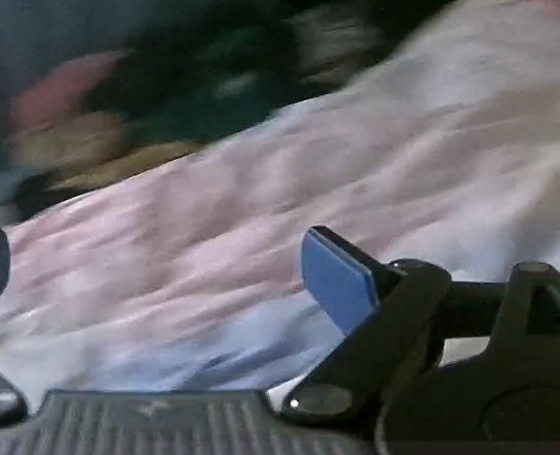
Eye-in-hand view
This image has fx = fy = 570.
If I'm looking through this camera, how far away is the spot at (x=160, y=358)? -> 43.4 cm.
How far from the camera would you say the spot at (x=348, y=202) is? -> 54.5 cm.
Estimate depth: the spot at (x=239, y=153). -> 63.8 cm.
